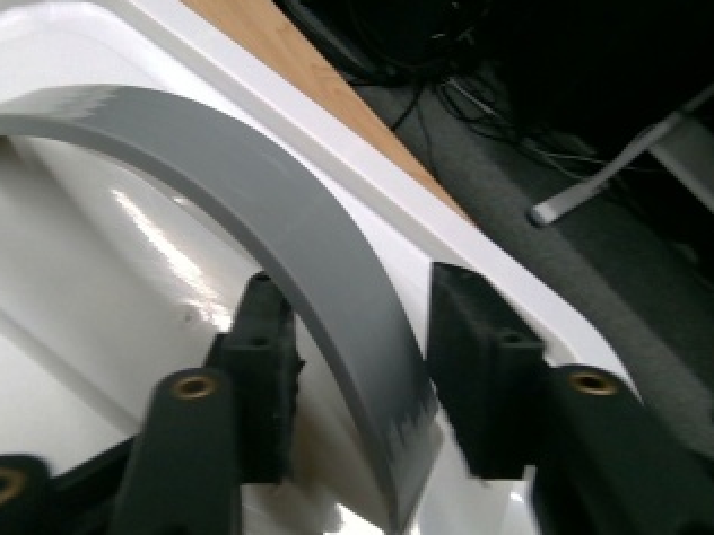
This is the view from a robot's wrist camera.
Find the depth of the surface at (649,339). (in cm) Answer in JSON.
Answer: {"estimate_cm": 157.0}
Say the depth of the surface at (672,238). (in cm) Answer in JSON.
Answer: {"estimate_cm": 190.5}
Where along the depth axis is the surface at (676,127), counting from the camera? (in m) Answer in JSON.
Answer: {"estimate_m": 1.613}
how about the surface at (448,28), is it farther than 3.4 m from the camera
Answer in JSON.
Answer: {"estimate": false}
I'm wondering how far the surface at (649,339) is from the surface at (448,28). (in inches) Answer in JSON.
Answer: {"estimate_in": 45.7}
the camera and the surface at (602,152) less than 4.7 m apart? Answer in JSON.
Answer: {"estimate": true}
